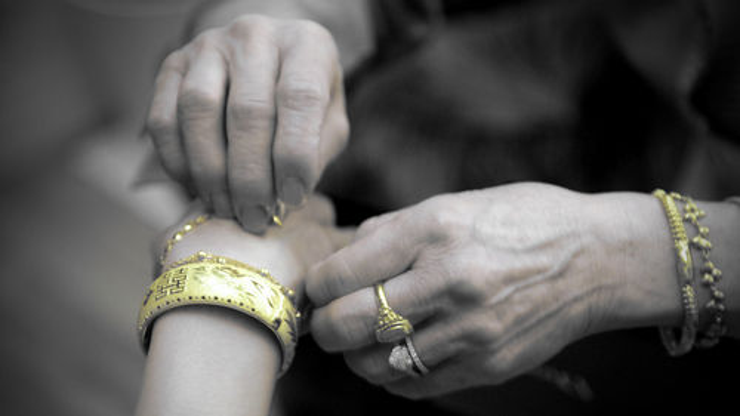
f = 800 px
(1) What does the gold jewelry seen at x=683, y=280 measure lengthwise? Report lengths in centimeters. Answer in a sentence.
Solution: The actual length of the gold jewelry seen at x=683, y=280 is close to 6.4 cm.
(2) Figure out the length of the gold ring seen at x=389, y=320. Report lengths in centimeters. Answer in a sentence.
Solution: The actual length of the gold ring seen at x=389, y=320 is close to 2.2 cm.
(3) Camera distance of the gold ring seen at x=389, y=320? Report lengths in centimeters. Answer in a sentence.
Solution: Judging by eye, the gold ring seen at x=389, y=320 is 30.1 cm from the camera.
